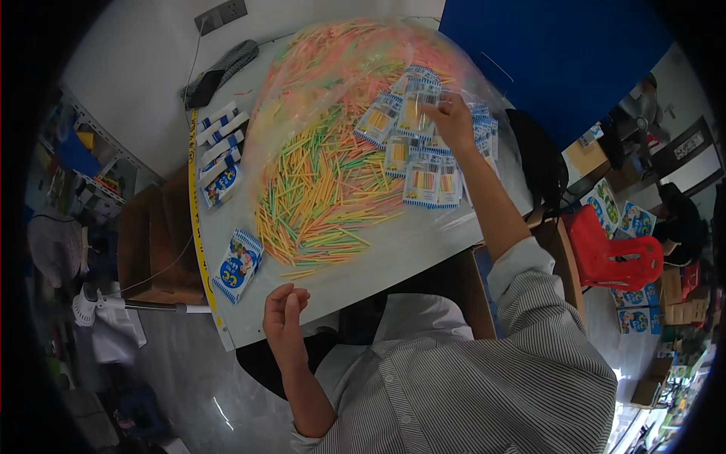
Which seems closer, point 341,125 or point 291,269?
point 291,269

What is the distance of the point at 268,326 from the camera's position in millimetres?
259

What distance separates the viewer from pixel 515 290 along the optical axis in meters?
0.251

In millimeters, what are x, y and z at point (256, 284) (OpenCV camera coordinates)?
(-215, 83, 360)

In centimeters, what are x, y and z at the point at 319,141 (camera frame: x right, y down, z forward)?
(-12.1, -19.2, 43.0)

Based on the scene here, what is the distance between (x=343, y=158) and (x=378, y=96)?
0.146 meters

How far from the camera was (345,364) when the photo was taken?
45.4cm

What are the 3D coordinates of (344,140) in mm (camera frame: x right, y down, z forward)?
(-70, -191, 431)

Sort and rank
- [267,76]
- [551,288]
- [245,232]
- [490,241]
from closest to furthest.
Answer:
1. [551,288]
2. [490,241]
3. [245,232]
4. [267,76]

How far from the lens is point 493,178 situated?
0.292 meters

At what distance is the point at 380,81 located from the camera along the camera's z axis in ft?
1.347

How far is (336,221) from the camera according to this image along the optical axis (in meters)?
0.393

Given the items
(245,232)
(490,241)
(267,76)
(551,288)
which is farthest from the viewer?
(267,76)

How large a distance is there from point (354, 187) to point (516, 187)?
361 mm

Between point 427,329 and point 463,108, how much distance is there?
1.357ft

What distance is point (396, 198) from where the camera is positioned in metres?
0.416

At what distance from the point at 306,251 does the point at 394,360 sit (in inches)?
8.96

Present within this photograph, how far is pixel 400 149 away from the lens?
404 millimetres

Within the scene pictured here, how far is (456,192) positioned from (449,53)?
345 millimetres

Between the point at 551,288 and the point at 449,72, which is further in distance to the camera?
the point at 449,72

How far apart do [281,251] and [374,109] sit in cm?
31.5

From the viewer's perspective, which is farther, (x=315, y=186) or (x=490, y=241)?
(x=315, y=186)

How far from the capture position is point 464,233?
0.414m
